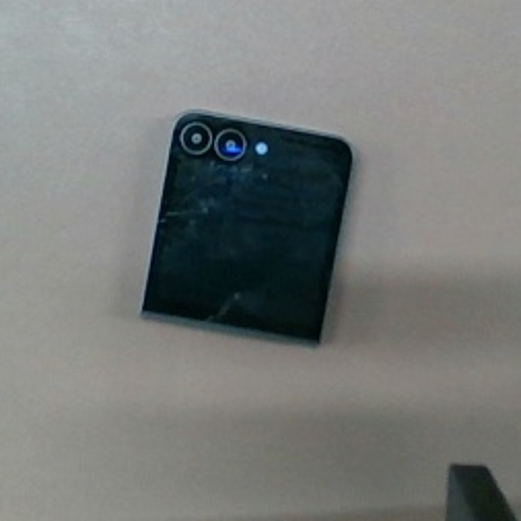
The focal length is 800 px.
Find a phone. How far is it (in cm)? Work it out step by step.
Location: (248, 233)
Edges: (232, 325), (266, 124)
Size in the image = √((266 − 232)² + (325 − 124)²) = 204 px
True size ≈ 7.9 cm
Distance from the camera = focal length × true size / size in the image = 800 × 7.9 / 204 = 31.0 cm
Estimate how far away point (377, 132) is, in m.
0.316
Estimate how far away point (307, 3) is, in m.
0.311
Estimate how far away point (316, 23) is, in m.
0.311
